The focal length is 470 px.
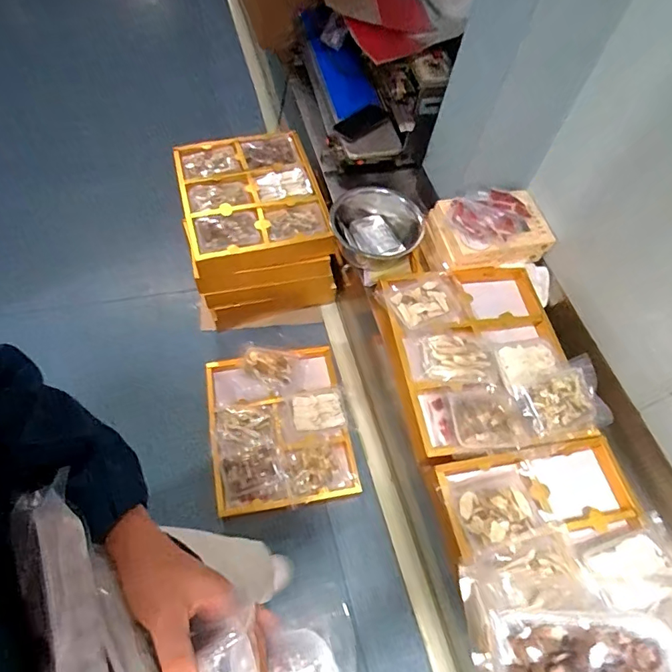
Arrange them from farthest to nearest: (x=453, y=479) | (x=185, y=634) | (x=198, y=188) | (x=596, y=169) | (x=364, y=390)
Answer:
(x=364, y=390) > (x=198, y=188) > (x=596, y=169) > (x=453, y=479) > (x=185, y=634)

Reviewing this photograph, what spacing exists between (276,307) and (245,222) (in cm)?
30.3

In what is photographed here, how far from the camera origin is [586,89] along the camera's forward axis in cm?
100.2

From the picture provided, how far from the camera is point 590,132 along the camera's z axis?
1041mm

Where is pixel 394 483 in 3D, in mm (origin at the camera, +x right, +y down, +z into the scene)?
(160, 407, 1311)

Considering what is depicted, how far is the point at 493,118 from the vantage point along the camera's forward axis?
1051 mm

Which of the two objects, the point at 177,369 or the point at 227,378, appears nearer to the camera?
the point at 227,378

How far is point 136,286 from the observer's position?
150.0 centimetres

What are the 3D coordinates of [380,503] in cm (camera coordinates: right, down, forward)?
(12.2, 46.7, 131.6)

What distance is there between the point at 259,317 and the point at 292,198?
0.385m

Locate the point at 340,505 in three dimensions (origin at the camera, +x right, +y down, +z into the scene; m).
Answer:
(0.009, 0.456, 1.263)

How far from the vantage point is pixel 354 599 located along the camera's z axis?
3.932 feet

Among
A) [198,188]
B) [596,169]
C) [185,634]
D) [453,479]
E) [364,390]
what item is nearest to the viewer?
[185,634]

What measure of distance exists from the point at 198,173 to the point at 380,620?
4.180 ft

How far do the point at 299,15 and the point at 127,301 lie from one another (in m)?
1.093

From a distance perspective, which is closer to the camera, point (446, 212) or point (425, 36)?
point (446, 212)

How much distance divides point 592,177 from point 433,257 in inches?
15.00

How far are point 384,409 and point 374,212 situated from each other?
55.7 cm

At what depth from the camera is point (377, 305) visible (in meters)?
1.216

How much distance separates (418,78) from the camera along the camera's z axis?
4.090 feet

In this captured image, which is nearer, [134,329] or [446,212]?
[446,212]

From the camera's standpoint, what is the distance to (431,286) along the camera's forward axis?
1.117m

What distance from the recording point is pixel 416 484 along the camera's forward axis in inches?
50.38
